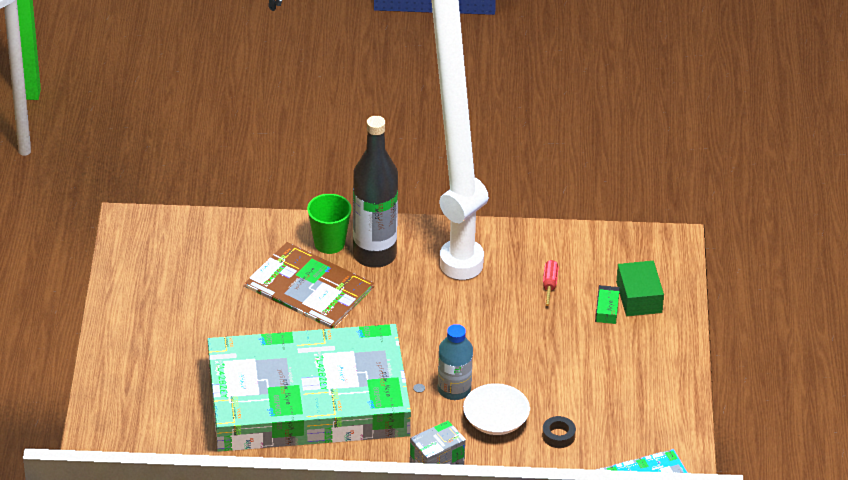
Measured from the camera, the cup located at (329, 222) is 5.18 meters away.
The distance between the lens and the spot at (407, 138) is 6.73 meters.
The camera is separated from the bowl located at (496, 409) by 4.97 meters.
